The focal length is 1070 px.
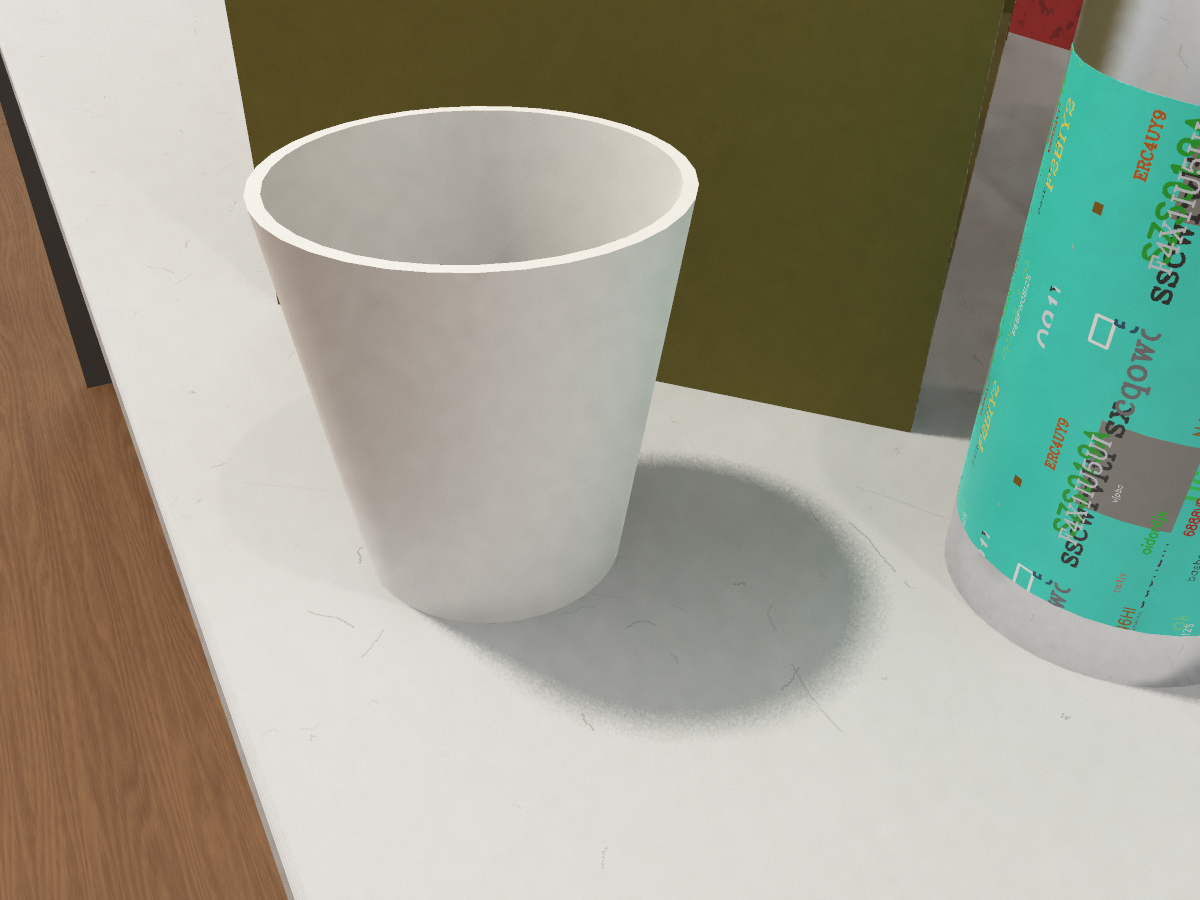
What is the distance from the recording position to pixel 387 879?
0.186 m

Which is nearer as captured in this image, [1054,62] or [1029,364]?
[1029,364]

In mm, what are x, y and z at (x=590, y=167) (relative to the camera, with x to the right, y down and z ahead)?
(-2, -64, 242)

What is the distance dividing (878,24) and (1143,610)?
141mm

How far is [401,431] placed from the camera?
201 millimetres

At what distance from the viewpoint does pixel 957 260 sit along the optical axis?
39.6 centimetres

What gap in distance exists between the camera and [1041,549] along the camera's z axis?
0.220 meters

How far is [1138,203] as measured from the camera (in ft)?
0.588

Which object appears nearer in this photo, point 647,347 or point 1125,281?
point 1125,281

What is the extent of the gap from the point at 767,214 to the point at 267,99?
0.501 ft

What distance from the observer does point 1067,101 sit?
7.58 inches

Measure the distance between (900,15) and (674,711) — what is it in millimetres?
164

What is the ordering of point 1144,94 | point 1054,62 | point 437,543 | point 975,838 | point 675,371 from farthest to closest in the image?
point 1054,62
point 675,371
point 437,543
point 975,838
point 1144,94

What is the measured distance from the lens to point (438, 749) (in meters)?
0.209

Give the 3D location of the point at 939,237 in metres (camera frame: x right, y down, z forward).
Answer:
(0.085, -0.053, 0.269)

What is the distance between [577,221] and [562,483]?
0.228 ft

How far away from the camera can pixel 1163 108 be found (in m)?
0.171
